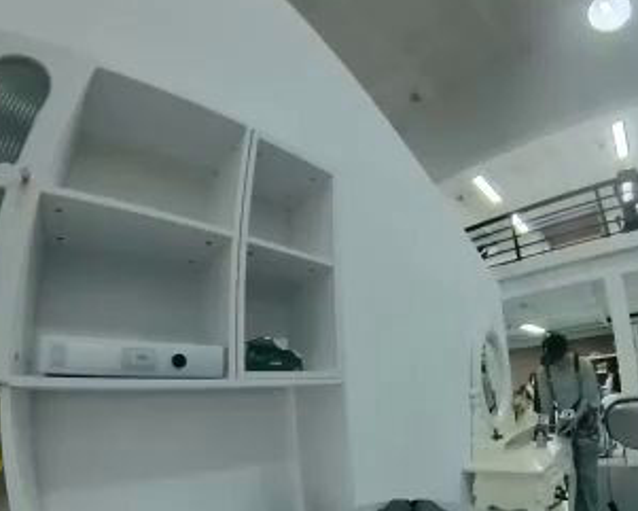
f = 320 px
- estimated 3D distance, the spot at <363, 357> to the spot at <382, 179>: 38.4 in
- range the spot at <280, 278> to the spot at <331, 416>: 16.9 in
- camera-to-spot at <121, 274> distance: 31.2 in
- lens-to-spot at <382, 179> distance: 67.8 in
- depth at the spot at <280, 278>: 38.8 in
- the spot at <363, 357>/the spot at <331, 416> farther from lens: the spot at <363, 357>
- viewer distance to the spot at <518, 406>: 73.2 in
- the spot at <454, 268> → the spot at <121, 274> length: 71.2 in
